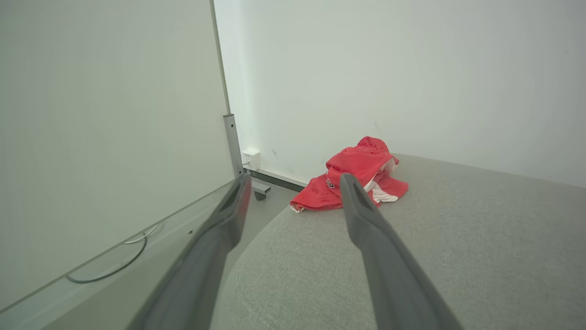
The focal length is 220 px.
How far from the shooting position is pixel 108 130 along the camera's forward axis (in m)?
0.587

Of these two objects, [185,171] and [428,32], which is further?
[185,171]

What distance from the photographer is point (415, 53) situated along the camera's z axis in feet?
1.908

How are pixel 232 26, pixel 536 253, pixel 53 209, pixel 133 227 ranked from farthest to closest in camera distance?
1. pixel 232 26
2. pixel 133 227
3. pixel 53 209
4. pixel 536 253

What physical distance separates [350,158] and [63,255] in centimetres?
79.6

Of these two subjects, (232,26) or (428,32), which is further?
(232,26)

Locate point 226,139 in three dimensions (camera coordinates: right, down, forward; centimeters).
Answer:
(-27.4, -14.5, 90.4)

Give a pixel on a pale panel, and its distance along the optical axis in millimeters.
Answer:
[105,114], 572 millimeters

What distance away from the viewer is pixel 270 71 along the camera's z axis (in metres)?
0.847

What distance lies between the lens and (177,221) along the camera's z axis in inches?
34.18

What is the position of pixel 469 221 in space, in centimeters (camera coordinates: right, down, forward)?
(24.7, 6.6, 29.9)

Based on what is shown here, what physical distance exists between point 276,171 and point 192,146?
14.83 inches

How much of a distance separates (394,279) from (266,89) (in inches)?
36.12

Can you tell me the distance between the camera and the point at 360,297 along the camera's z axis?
23.9 cm

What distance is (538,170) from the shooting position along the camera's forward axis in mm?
523

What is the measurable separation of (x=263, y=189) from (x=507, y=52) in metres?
0.844

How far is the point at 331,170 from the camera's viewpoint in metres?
0.352

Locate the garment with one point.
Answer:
(355, 176)

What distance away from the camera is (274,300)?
254 mm
